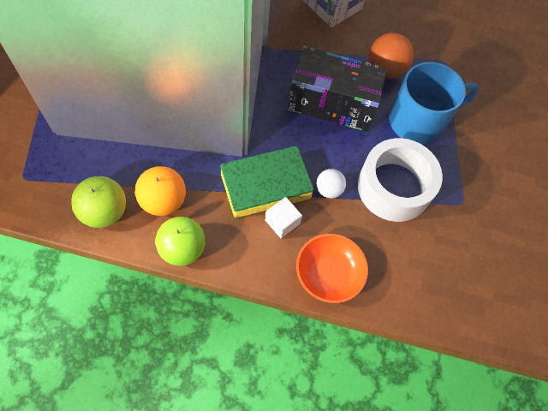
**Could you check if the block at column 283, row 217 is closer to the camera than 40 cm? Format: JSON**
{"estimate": false}

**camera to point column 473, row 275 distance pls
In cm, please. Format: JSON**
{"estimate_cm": 71.3}

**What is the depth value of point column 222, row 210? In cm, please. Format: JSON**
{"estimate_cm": 73.0}

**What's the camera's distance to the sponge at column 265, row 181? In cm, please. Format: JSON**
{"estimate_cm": 72.0}

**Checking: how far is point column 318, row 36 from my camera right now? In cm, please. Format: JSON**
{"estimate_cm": 86.4}

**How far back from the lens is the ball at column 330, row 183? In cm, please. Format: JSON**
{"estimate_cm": 71.3}

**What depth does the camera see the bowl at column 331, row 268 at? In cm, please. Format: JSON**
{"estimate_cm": 70.1}

